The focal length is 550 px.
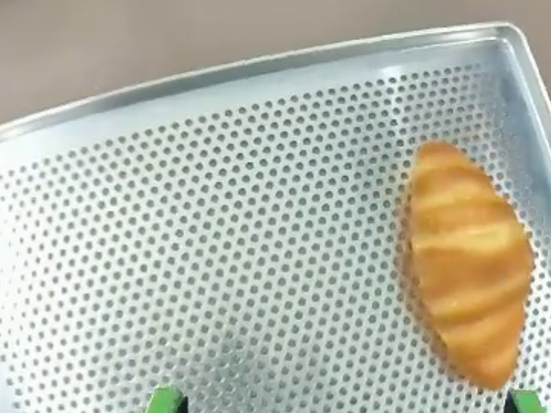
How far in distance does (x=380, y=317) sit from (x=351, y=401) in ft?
0.170

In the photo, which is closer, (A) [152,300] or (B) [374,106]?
(A) [152,300]

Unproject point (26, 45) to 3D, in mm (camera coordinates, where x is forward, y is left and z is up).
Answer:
(333, 166, 107)

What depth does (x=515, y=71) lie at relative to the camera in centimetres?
35.5

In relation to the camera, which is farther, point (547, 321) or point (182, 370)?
point (547, 321)

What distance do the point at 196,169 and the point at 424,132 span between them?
143 mm

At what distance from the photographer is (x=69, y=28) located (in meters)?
0.337

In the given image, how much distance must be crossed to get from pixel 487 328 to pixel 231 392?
14.5 cm

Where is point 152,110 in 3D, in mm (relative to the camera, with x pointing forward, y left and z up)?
(327, 75, 58)

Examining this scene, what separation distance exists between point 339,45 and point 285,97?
47 millimetres

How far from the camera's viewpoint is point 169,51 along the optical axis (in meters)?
0.339

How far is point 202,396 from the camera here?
0.968ft

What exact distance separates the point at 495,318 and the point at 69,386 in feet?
0.787

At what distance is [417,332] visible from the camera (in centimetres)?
31.2

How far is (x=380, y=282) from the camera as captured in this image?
12.47 inches

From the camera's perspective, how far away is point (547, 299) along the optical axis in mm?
325

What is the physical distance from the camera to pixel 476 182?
29.5 centimetres

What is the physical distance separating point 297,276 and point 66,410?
15.5 cm

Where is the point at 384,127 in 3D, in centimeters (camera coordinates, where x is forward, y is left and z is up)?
(33.7, -6.7, 4.9)

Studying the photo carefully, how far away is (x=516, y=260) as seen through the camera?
276mm
